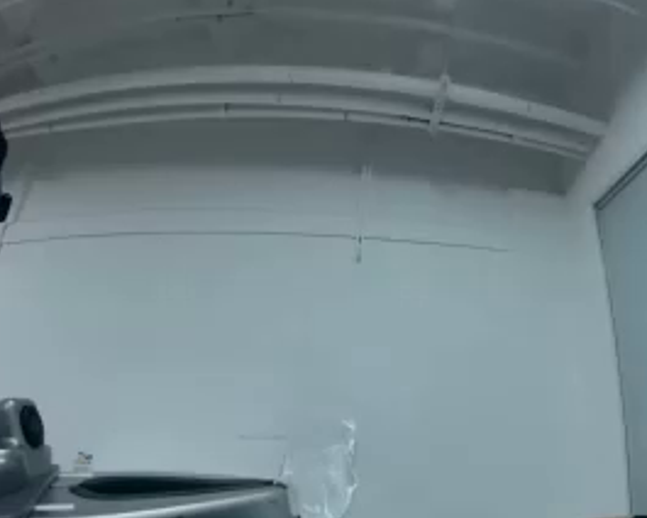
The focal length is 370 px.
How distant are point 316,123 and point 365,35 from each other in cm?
67.1

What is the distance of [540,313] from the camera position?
1.82 meters

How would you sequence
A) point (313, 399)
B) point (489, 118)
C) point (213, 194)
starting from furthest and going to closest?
point (213, 194) → point (489, 118) → point (313, 399)

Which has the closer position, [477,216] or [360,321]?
[360,321]

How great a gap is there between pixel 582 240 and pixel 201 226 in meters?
2.28

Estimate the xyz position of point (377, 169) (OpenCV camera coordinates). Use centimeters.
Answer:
(31.7, -56.8, 238.4)

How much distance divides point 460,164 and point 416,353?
1.33 m

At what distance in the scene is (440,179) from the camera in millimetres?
2317

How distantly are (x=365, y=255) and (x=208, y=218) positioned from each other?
94.9 cm

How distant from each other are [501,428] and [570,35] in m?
2.71

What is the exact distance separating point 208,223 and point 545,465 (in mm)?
2313

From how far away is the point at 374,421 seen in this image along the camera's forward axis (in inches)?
65.81

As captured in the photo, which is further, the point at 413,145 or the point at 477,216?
the point at 413,145

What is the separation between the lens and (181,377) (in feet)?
6.24

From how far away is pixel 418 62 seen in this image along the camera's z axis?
2.47 meters

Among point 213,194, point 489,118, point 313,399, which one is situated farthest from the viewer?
point 213,194

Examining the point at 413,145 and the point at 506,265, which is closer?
the point at 506,265

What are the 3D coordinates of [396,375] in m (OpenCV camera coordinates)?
(0.343, 0.574, 1.766)

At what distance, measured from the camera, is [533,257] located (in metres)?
1.99

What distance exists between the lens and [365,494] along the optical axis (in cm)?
151.3

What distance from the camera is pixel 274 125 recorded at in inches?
104.06

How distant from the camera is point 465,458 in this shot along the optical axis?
1518mm

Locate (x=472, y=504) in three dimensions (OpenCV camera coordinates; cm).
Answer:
(63.6, 117.1, 140.5)
